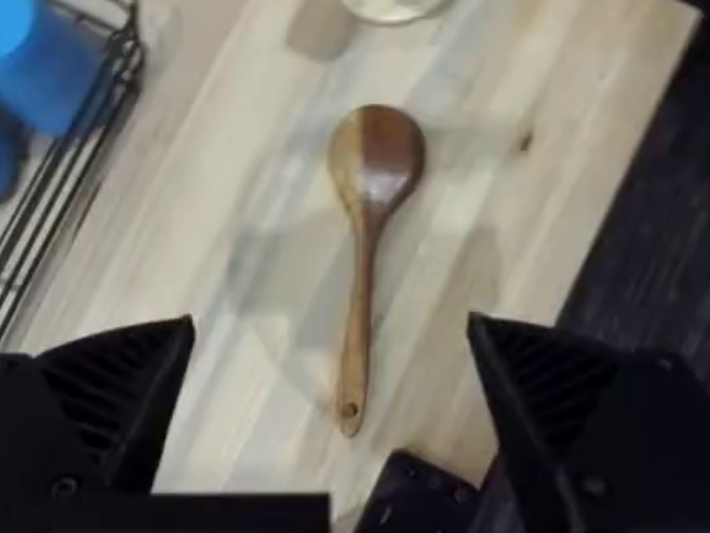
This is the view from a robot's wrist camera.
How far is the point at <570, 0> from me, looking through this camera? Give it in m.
0.475 meters.
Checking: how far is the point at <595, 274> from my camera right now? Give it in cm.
129.1 centimeters.
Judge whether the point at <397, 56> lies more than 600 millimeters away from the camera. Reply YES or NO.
NO.
